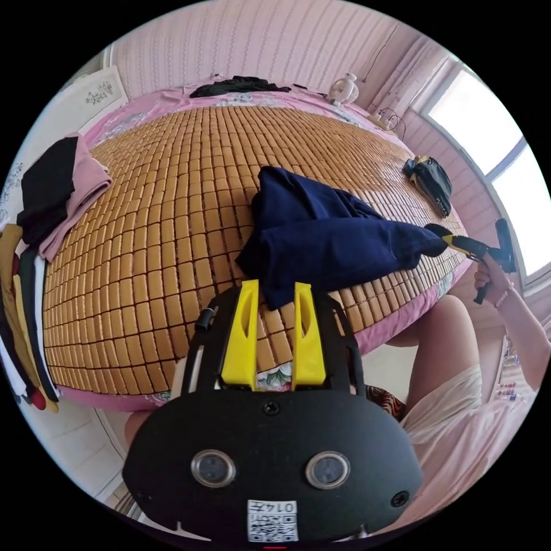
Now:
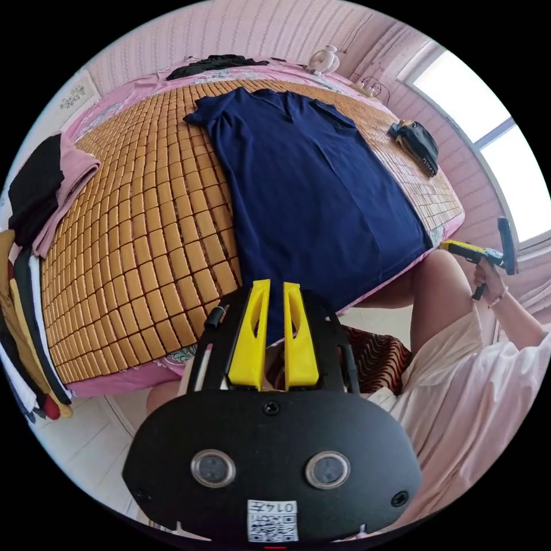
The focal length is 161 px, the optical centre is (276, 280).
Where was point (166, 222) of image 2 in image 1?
[165, 264]
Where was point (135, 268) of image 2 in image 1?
[132, 305]
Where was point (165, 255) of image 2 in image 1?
[160, 298]
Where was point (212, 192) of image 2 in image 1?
[213, 238]
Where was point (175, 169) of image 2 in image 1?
[181, 205]
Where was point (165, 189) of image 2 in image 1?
[168, 226]
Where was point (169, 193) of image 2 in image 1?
[171, 232]
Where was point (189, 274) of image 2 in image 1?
[182, 323]
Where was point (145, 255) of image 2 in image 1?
[143, 296]
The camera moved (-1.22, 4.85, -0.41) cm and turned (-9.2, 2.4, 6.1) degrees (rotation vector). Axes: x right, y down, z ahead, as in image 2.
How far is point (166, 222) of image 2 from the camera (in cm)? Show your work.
Match in image 1: (165, 264)
Lens distortion: too large to triangulate
Estimated depth ≈ 19.8 cm
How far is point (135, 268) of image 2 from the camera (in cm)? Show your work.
Match in image 1: (132, 305)
Lens distortion: too large to triangulate
Estimated depth ≈ 17.9 cm
